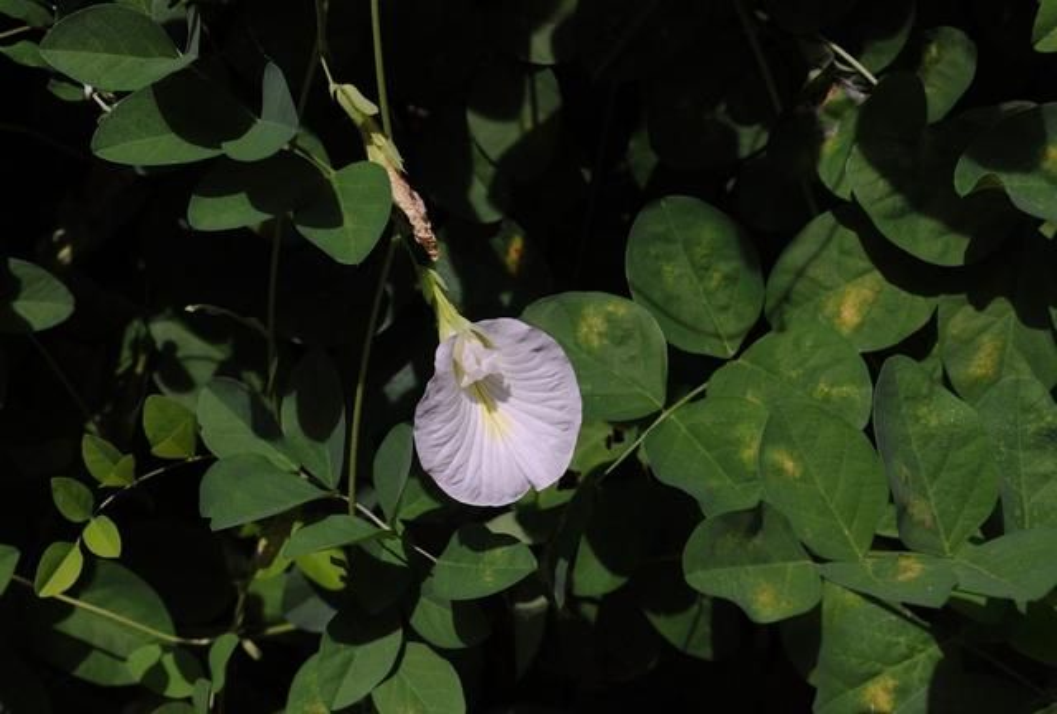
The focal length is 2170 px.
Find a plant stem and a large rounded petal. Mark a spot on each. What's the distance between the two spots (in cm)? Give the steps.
Plant stem: pixel (362, 376), depth ≈ 49.7 cm
Large rounded petal: pixel (499, 418), depth ≈ 47.8 cm
Difference in the image plane ≈ 3.3 cm
Depth difference = 49.7 - 47.8 = 1.9 cm
Distance = √(difference in the image plane² + depth difference²) = √(3.3² + 1.9²) = 3.8 cm
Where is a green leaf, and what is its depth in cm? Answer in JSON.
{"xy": [932, 458], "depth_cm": 47.8}
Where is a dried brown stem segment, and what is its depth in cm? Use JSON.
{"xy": [413, 212], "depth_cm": 47.0}
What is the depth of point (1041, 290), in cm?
51.2
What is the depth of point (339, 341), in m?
0.542
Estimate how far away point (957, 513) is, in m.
0.476
